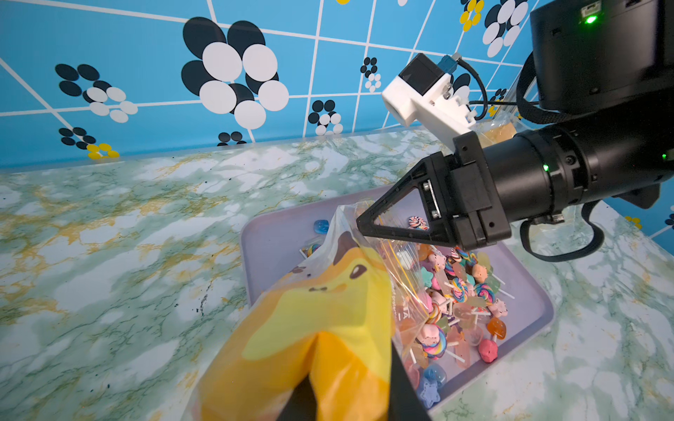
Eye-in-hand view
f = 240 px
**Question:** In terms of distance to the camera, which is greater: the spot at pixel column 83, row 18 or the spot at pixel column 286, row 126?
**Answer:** The spot at pixel column 286, row 126

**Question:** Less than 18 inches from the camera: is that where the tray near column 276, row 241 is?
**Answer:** Yes

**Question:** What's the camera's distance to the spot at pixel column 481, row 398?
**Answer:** 10.1 inches

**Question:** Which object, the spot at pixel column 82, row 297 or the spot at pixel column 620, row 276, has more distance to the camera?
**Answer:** The spot at pixel column 620, row 276

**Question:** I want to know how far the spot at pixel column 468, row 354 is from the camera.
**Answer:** 11.0 inches

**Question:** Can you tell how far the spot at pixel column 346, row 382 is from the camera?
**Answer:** 2.3 inches

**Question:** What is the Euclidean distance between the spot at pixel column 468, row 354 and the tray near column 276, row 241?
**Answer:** 10.8 inches

